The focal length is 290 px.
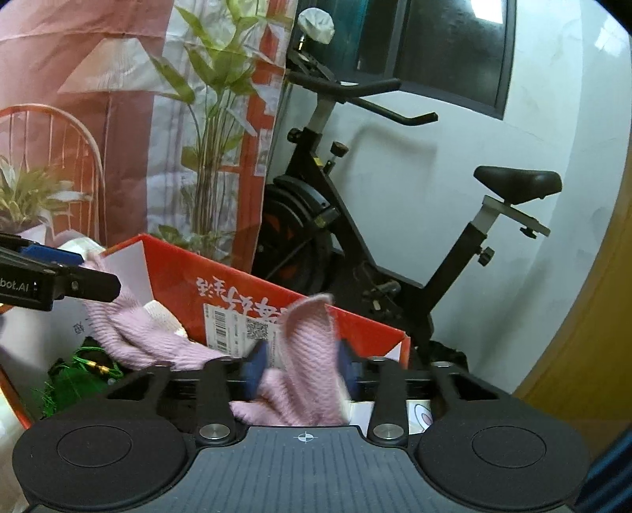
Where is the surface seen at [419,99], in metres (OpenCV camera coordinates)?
(0.428, -0.647, 0.881)

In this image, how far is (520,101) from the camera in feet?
2.167

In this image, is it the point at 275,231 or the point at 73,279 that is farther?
the point at 275,231

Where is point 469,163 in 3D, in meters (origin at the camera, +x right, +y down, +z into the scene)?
(0.579, -0.392, 0.855)

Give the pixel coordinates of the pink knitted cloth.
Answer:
(308, 355)

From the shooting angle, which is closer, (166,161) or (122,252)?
(122,252)

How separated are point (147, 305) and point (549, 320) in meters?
0.799

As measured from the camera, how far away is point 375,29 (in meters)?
0.992

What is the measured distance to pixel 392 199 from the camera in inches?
41.86

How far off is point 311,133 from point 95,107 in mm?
654

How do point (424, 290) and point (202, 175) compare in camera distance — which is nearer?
point (202, 175)

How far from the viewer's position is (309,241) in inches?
38.45

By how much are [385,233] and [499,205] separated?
1.745ft

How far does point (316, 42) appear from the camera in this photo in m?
1.062

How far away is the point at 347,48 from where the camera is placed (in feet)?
3.724

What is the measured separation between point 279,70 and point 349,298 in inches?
29.96

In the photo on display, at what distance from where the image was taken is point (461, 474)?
0.039m

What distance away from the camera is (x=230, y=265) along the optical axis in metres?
0.947
